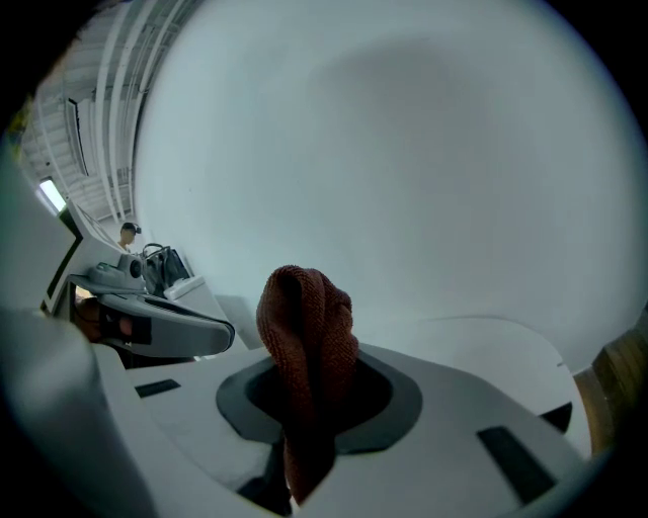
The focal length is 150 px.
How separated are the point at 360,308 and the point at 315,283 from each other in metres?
0.28

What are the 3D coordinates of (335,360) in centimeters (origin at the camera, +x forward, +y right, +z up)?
(7.4, 0.6, -5.4)

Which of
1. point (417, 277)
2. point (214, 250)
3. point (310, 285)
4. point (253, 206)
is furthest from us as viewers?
point (214, 250)

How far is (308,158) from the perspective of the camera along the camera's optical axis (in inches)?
9.97

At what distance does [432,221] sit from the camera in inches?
8.19

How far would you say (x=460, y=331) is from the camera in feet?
0.73

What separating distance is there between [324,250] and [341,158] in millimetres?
179

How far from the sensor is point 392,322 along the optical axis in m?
0.31

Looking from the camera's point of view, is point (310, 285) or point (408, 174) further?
point (408, 174)

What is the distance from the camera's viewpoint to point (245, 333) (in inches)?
27.13

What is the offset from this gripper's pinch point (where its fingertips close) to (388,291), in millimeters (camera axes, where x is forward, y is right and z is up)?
(182, 135, -10)

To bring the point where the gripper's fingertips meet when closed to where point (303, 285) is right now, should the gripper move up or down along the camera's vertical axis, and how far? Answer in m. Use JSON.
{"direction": "up", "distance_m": 0.040}

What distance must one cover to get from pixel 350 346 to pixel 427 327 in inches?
11.62

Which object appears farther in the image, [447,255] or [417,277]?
[417,277]

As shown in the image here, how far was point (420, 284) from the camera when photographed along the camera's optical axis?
0.25 meters

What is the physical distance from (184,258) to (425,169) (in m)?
1.14

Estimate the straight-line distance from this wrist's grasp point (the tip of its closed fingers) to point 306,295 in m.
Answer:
0.04

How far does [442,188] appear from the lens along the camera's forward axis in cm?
18.3

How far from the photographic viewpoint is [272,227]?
35.3 centimetres

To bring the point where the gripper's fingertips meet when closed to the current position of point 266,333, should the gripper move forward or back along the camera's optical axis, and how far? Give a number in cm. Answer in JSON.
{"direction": "back", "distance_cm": 3.9}

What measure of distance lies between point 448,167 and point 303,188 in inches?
9.93

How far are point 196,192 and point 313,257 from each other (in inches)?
20.73

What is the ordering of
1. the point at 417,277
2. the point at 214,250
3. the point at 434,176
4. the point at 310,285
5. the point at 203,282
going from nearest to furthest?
the point at 310,285 < the point at 434,176 < the point at 417,277 < the point at 203,282 < the point at 214,250

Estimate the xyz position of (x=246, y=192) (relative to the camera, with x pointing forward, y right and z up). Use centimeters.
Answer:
(34.8, -20.0, 17.5)

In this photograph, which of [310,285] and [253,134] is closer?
[310,285]

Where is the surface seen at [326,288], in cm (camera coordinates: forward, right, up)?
(9.1, 0.1, -1.7)

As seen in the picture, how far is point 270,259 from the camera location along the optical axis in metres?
0.40
